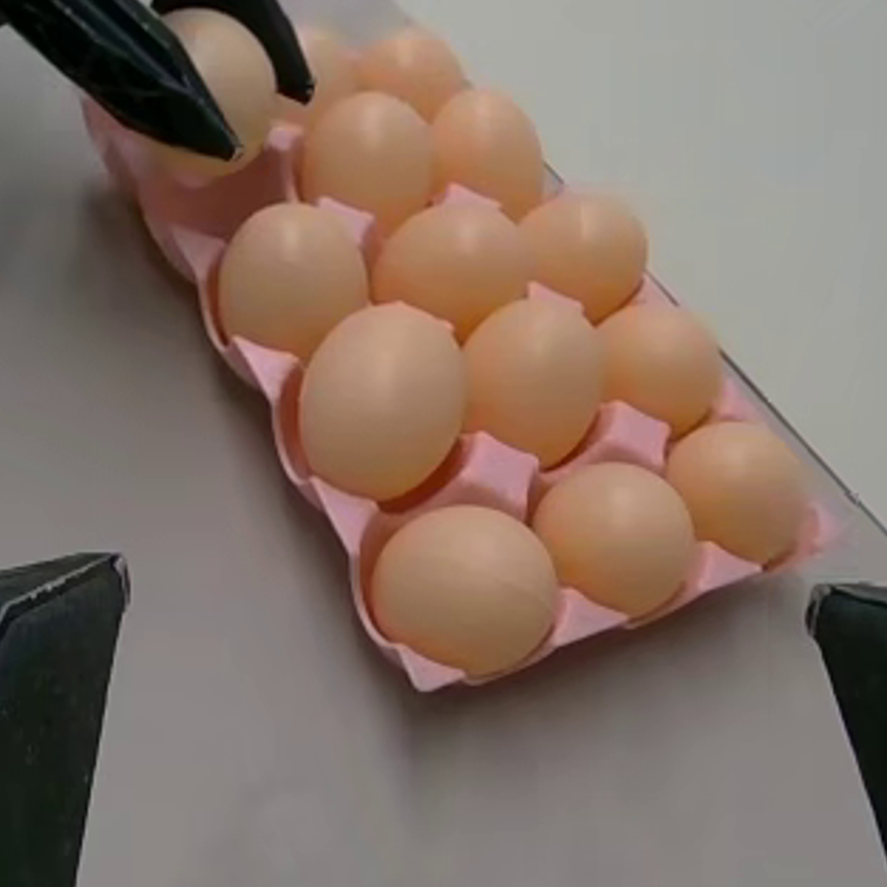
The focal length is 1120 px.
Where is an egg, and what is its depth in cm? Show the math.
Location: (466, 579)
Opposite edges: (385, 548), (552, 626)
Apparent size = √((552 − 385)² + (626 − 548)²) = 184 px
Actual size ≈ 4.3 cm
Distance from the camera = focal length × actual size / apparent size = 1120 × 4.3 / 184 = 26.2 cm
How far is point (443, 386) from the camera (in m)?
0.273
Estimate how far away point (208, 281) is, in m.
0.306
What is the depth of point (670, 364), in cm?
30.7
